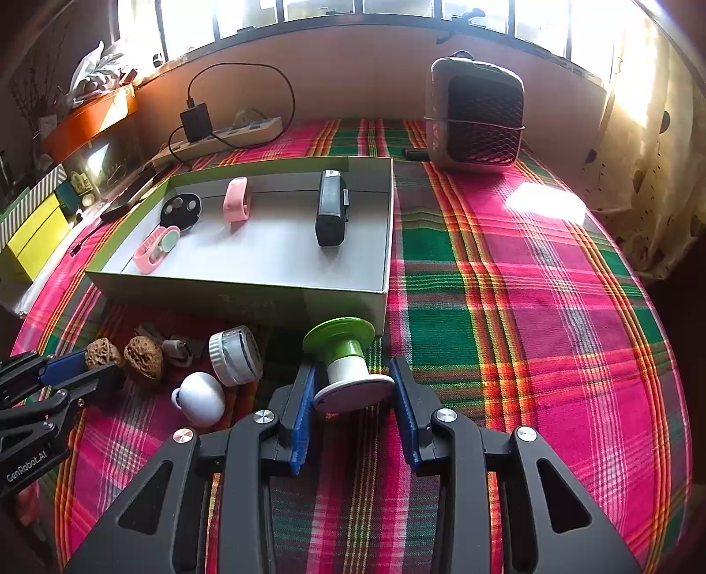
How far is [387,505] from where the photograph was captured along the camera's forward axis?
0.290ft

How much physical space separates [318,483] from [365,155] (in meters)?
0.326

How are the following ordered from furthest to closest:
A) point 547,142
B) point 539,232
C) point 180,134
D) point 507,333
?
1. point 180,134
2. point 547,142
3. point 539,232
4. point 507,333

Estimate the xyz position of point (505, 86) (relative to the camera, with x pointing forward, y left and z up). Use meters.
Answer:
(0.179, -0.157, 0.213)

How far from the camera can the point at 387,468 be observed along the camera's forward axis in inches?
3.91

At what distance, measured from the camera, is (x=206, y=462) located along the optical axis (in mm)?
61

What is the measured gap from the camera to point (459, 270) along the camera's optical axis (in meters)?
0.168

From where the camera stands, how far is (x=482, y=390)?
118 millimetres

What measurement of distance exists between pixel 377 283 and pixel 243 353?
3.47 inches

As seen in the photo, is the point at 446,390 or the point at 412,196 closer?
the point at 446,390

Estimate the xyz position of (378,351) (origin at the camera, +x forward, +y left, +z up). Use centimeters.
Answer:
(13.6, -1.4, -2.8)

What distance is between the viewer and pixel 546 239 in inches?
7.52

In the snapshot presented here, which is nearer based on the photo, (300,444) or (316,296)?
(300,444)

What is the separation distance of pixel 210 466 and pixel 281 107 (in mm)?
555

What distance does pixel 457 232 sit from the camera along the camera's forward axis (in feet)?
0.638

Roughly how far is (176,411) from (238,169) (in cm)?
21.3

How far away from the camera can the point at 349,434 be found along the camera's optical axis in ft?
0.363
